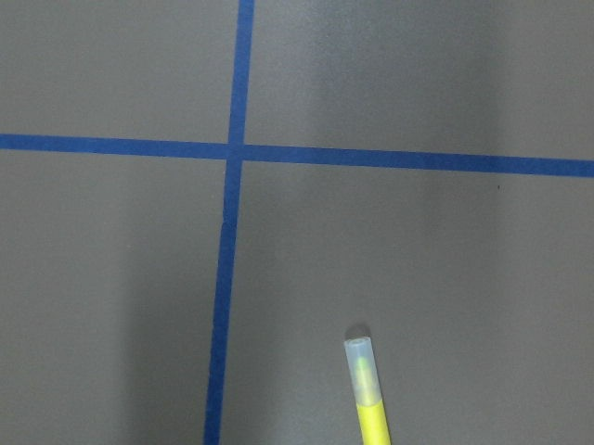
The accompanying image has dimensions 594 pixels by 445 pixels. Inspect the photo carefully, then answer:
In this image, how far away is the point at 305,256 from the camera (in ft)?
0.860

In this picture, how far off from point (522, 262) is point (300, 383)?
0.151 meters

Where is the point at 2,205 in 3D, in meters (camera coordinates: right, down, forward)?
(-0.192, -0.010, 0.278)

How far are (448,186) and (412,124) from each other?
0.142 ft

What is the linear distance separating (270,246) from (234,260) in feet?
0.080

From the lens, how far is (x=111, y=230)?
0.892ft

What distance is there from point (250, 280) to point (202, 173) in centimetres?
7.3

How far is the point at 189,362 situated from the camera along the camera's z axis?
26.6cm

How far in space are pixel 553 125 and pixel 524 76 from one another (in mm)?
34

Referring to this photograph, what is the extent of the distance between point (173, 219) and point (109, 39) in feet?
0.405

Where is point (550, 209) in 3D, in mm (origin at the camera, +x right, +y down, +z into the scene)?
(149, -7, 252)

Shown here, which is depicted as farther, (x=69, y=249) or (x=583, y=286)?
(x=69, y=249)

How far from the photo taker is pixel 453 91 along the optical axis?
10.12 inches

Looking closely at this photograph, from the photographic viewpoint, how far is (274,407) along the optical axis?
0.262 m

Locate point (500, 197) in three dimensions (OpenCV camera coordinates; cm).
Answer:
(12.1, -1.4, 25.4)

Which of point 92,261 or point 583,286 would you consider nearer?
point 583,286

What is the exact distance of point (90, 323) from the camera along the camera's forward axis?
0.272 metres

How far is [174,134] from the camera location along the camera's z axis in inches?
10.61

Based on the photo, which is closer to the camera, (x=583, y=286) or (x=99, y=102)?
(x=583, y=286)

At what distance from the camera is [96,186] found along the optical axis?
0.896ft

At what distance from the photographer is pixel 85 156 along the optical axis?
274 mm
